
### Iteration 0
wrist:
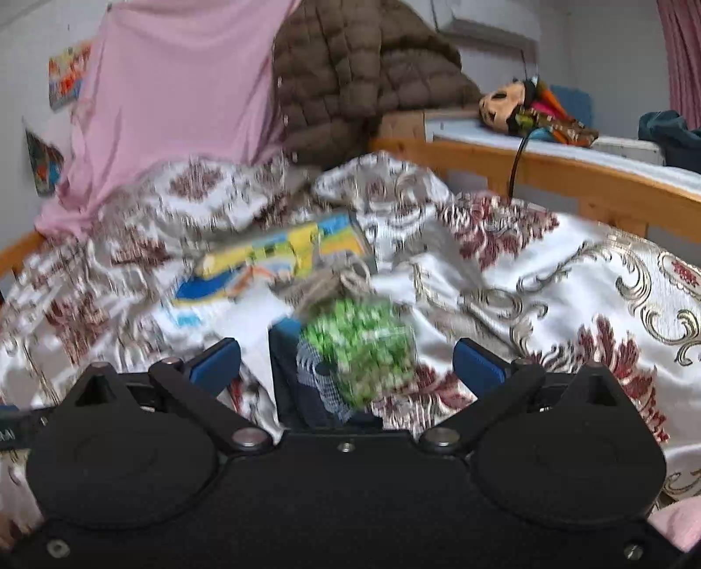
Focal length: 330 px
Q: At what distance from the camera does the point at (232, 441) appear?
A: Looks like 5.6 cm.

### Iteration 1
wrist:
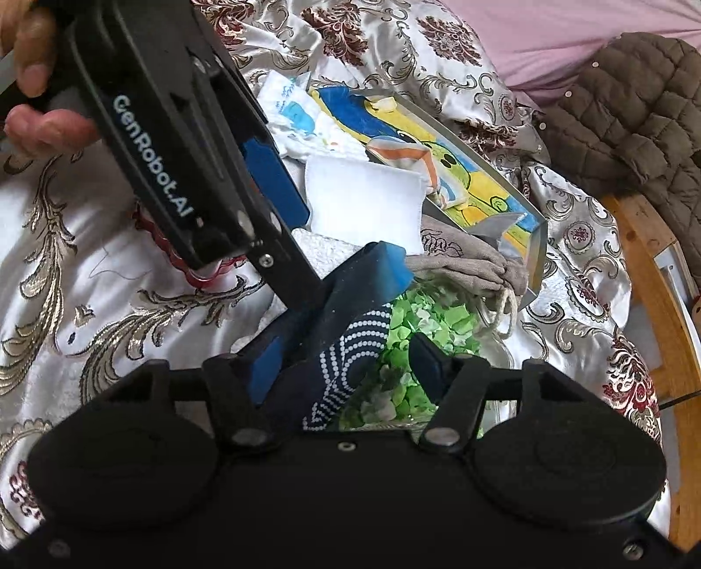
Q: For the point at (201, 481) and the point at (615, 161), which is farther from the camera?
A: Probably the point at (615, 161).
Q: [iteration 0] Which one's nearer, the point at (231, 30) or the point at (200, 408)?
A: Going with the point at (200, 408).
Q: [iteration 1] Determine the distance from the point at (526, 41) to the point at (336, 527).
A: I get 116.1 cm.
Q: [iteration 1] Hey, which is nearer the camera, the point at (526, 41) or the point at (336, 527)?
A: The closer one is the point at (336, 527).
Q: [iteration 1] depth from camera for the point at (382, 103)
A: Its depth is about 53.3 cm.
